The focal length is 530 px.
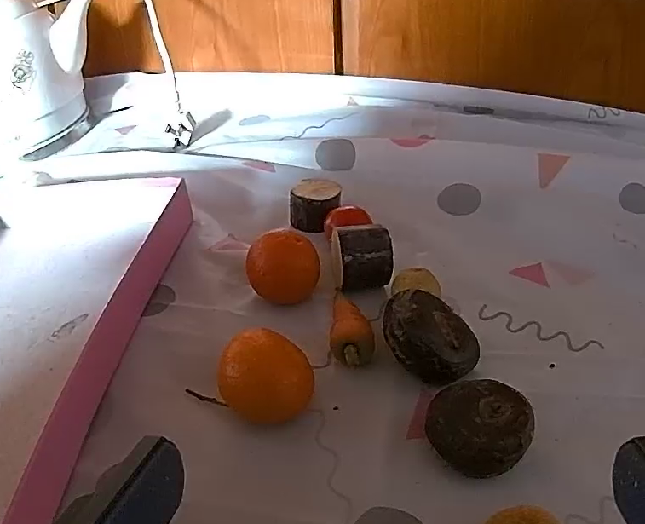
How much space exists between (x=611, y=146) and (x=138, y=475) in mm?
462

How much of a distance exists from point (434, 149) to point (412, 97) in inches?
5.65

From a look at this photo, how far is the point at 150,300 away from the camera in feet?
0.930

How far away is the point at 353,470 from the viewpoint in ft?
0.641

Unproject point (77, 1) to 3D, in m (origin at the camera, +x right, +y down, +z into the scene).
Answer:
(-0.257, -0.262, 0.444)

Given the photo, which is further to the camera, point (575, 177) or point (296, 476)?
point (575, 177)

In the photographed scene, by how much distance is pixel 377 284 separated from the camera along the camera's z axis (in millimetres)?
279

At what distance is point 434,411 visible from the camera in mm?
197

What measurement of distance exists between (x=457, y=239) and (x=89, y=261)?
9.31 inches

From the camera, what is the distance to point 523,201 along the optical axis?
0.352m

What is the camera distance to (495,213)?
0.347 metres

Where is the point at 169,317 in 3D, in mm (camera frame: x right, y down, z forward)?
(-82, 29, 272)

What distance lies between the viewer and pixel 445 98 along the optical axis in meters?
0.493

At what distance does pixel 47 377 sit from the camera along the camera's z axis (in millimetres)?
234

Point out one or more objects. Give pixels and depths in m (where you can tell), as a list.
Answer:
- carrot [351, 328]: 0.238 m
- dark cut cylinder [364, 256]: 0.270 m
- small red fruit [347, 217]

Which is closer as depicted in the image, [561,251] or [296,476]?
[296,476]

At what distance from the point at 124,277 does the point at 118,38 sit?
1.438 ft

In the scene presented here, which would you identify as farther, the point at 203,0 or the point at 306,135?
the point at 203,0
